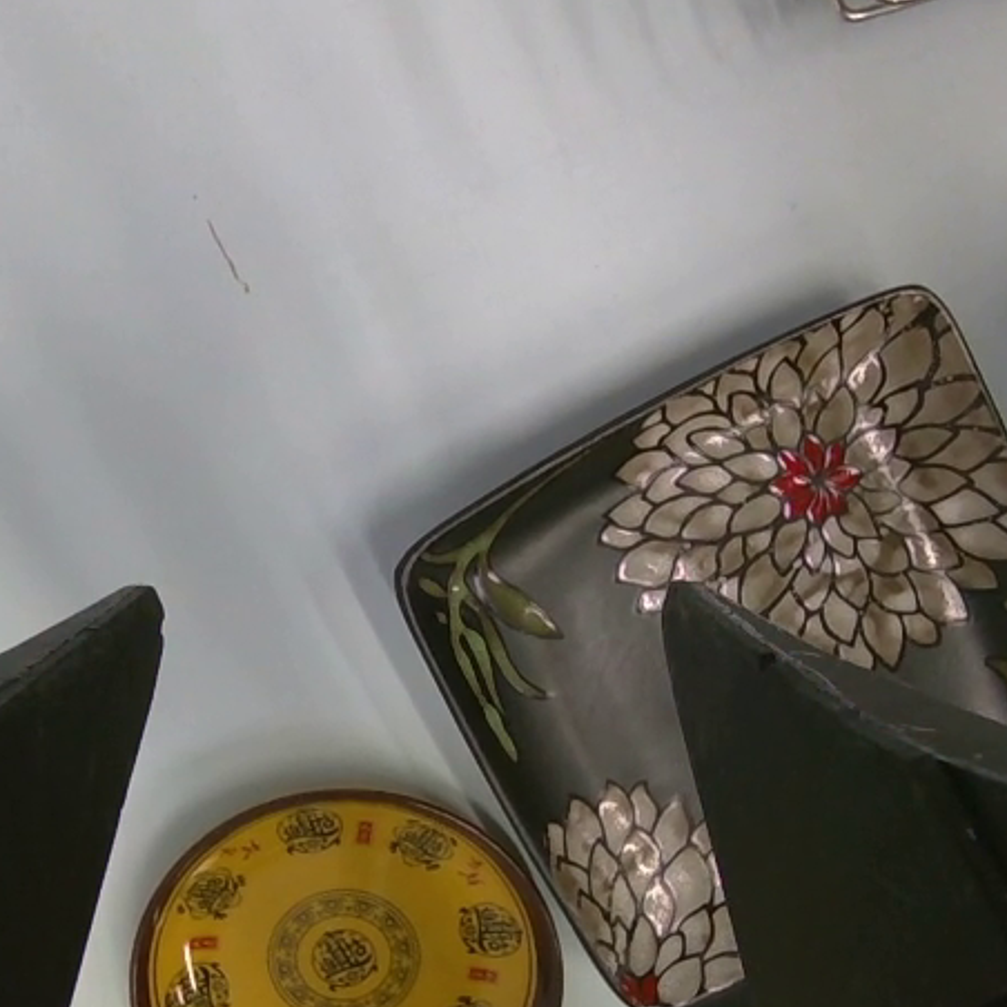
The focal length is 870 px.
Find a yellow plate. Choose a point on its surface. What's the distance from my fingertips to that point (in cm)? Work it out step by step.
Where the fingertips would meet: at (408, 607), depth ≈ 14.9 cm
Yellow plate: at (335, 907), depth ≈ 31.4 cm
Ahead = object depth − fingertip depth = 31.4 − 14.9 = 16.5 cm
Right of the fingertips ≈ -2.9 cm
Down from the fingertips ≈ 12.9 cm
Straight-line distance = √(ahead² + right² + down²) = √(16.5² + (-2.9)² + 12.9²) = 21.1 cm
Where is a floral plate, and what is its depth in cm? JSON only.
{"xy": [836, 480], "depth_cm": 28.7}
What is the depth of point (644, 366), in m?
0.289
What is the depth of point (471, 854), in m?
0.306
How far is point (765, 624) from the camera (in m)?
0.123
